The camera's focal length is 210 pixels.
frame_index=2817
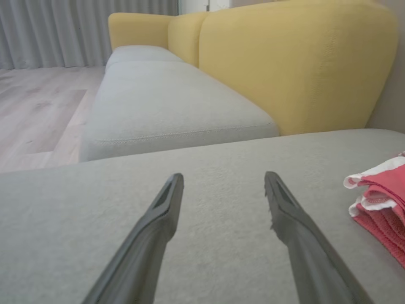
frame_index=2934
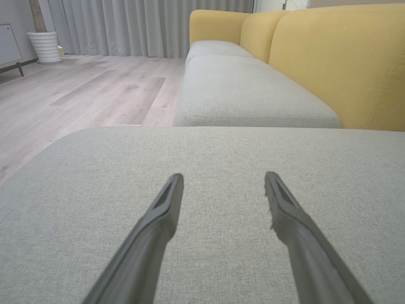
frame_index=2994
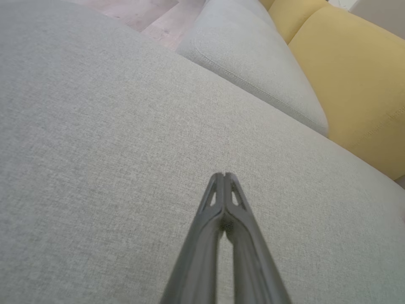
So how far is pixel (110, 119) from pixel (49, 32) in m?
approx. 0.167 meters

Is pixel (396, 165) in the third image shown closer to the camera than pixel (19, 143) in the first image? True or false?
true

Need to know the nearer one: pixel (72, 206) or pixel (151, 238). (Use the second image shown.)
pixel (151, 238)

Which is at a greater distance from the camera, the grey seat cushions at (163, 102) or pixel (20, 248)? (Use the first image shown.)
the grey seat cushions at (163, 102)

